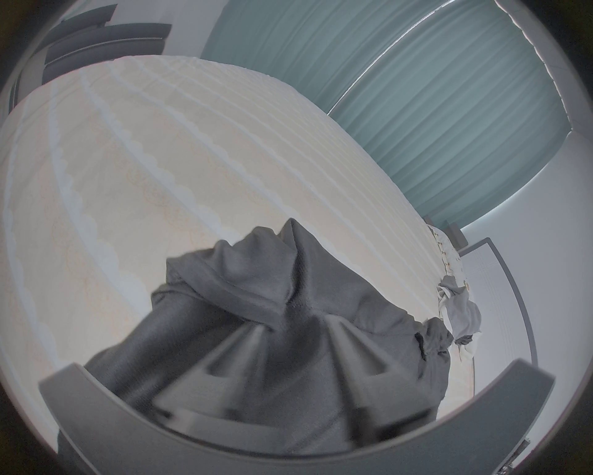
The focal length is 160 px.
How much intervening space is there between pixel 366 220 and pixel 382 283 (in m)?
0.13

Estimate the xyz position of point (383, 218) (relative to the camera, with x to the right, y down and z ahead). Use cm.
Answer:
(22.1, -4.7, 37.4)

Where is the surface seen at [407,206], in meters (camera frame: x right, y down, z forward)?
(0.649, -0.179, 0.810)

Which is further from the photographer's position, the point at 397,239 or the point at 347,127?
the point at 347,127

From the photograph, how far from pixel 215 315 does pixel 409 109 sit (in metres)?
1.59

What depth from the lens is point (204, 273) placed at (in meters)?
0.08

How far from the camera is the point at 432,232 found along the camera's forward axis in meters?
1.03

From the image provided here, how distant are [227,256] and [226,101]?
12.84 inches

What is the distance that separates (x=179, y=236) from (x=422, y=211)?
1847 millimetres

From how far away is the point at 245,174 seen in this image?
168 millimetres

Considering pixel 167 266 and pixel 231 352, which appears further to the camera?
pixel 167 266

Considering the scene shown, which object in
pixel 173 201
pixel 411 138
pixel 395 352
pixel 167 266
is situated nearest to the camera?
pixel 167 266

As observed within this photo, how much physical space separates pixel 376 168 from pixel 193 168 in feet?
3.16

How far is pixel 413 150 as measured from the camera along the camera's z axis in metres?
1.05

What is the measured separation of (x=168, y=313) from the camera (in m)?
0.06

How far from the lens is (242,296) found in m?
0.08

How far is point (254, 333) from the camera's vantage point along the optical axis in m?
0.07

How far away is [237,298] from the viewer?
8.1cm

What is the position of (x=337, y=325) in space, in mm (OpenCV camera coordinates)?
(23, 49, 82)

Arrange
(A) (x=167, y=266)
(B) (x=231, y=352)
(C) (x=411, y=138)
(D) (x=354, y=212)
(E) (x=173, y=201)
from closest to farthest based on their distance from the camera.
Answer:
(B) (x=231, y=352), (A) (x=167, y=266), (E) (x=173, y=201), (D) (x=354, y=212), (C) (x=411, y=138)

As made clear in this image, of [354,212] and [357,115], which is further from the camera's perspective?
[357,115]

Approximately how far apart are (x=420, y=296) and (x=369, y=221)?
8.73 inches

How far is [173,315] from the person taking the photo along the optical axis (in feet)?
0.21
